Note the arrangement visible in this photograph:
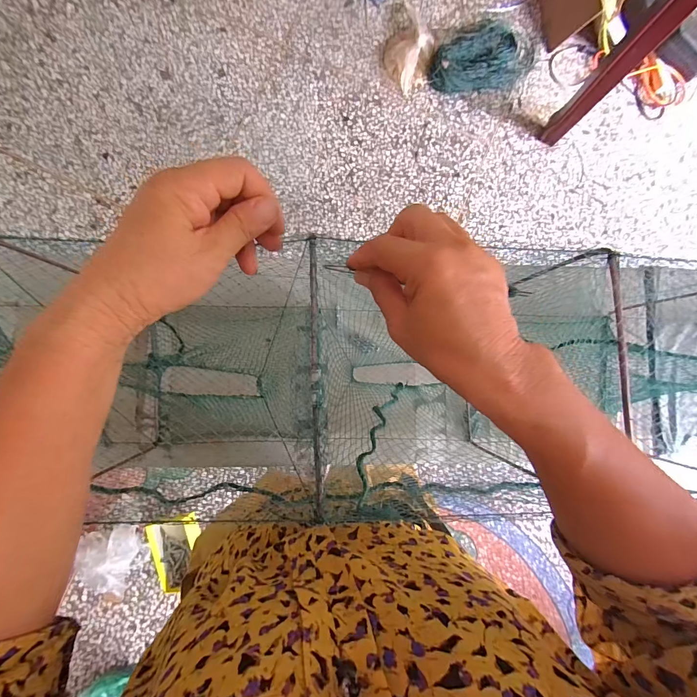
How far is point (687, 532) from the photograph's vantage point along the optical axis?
19.3 cm

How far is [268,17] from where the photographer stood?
121.0cm

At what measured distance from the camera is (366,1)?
123.6 cm

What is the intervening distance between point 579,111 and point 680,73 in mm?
529

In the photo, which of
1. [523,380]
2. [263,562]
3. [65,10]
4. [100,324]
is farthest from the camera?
[65,10]

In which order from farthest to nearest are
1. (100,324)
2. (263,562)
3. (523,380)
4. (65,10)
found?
(65,10)
(263,562)
(523,380)
(100,324)

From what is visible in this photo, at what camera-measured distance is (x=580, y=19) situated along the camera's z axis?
4.085 ft

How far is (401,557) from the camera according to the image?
0.26m

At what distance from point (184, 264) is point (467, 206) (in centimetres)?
126.2

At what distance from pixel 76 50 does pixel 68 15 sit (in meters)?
0.12

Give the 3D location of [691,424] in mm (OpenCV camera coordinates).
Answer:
(528, 118, 551)

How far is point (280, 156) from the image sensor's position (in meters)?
1.20

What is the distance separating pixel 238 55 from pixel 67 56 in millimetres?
554

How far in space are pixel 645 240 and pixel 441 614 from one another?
1557 millimetres

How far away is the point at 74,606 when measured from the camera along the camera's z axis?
3.450 ft

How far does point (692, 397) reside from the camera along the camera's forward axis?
546mm

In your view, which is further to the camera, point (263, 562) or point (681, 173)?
point (681, 173)

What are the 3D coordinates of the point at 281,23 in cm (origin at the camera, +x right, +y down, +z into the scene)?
(-23.0, -110.1, 121.2)

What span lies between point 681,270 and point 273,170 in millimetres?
1109

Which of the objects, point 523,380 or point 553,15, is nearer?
point 523,380

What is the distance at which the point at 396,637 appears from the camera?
0.646 ft

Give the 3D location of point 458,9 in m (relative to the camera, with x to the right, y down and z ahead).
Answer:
(0.378, -1.164, 1.236)

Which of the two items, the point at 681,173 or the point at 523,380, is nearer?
the point at 523,380
